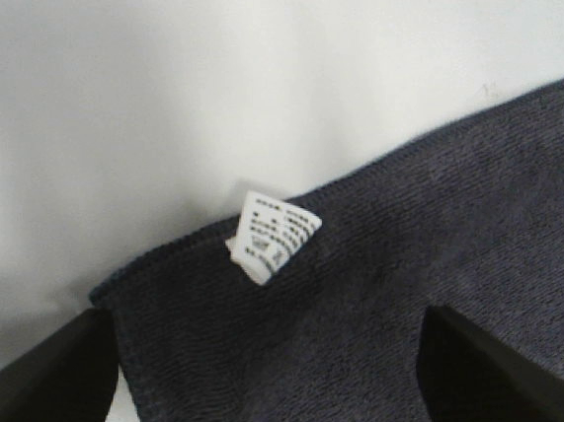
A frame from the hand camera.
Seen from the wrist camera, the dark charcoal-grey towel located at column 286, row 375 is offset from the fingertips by 0.6 cm to the right.
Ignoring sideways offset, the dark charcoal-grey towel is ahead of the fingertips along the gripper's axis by 1.3 cm.
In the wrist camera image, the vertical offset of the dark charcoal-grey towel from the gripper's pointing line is 2.0 cm down.
